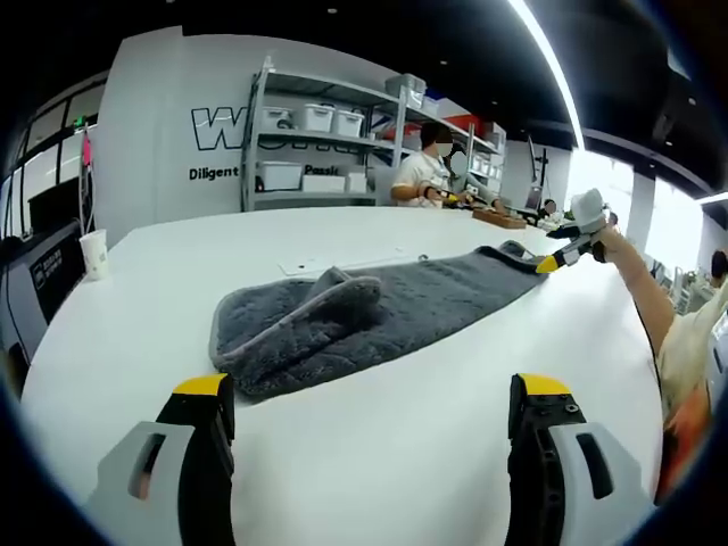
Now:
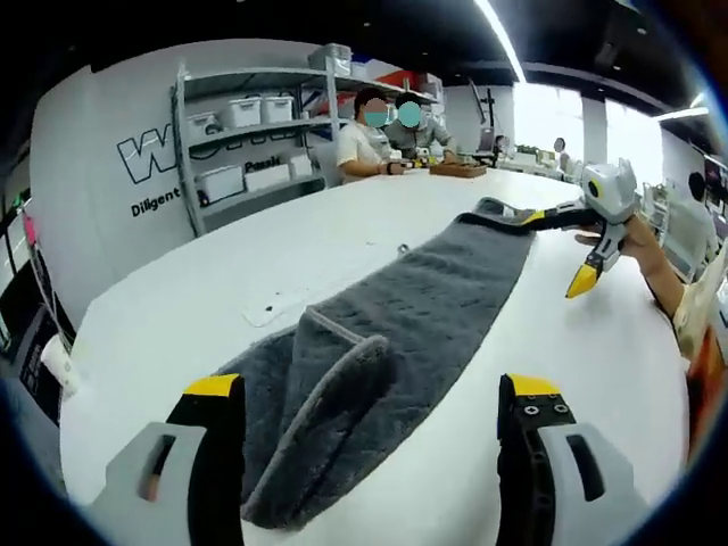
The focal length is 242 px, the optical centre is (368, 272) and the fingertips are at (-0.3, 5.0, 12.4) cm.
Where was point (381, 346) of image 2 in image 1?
[378, 286]
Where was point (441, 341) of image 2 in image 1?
[427, 314]
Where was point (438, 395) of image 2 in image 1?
[413, 343]
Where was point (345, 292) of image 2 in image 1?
[364, 269]
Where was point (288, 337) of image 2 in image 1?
[311, 284]
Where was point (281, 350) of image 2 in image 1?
[302, 290]
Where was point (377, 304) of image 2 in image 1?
[386, 281]
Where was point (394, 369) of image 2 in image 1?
[382, 317]
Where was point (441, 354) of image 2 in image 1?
[424, 321]
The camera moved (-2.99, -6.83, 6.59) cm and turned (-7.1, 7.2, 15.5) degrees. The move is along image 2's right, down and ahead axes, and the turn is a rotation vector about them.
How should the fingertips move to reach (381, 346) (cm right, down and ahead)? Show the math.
In image 1: (378, 286)
Lens distortion: small
Corrected for the turn = (378, 286) rotated by (7.1, -7.2, -15.5) degrees = (347, 257)
Disparity in y = 257 - 346 = -89 px
Pixels from centre = 257 - 272 = -15 px
Depth = (focal length * move down - pixels from centre * move ahead) / disparity = (242 * (-6.83) - (-15) * 6.59) / (-89) = (-1652.86 - (-98.85)) / (-89) = -1554.01 / (-89) = 17.5 cm
Right of the camera ~ 0.9 cm
Down from the camera ~ 5.5 cm
From the fingertips = (right, down, depth) - fingertips = (0.9, 5.5, 17.5) - (-0.3, 5.0, 12.4) = (1.2, 0.5, 5.1) cm
Between the fingers? no
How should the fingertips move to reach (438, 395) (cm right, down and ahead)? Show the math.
In image 1: (413, 343)
Lens distortion: too large to triangulate
Depth ~ 17.3 cm
Right of the camera ~ 5.7 cm
Down from the camera ~ 10.0 cm
From the fingertips = (right, down, depth) - fingertips = (5.7, 10.0, 17.3) - (-0.3, 5.0, 12.4) = (6.0, 5.0, 4.9) cm
Between the fingers? no
